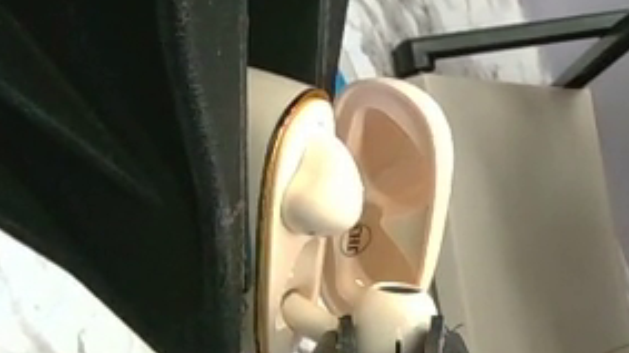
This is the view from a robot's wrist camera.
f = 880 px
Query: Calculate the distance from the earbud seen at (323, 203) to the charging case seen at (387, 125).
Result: Straight line: 2.2 centimeters.
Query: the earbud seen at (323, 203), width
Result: Roughly 1.2 centimeters.
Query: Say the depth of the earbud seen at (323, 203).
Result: I'd estimate 13.4 centimeters.
